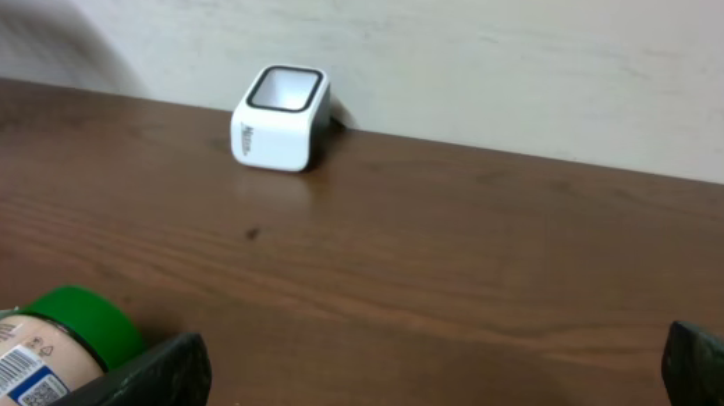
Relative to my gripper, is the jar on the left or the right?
Going by the photo, left.

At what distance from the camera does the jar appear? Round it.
I'd say 8 inches.

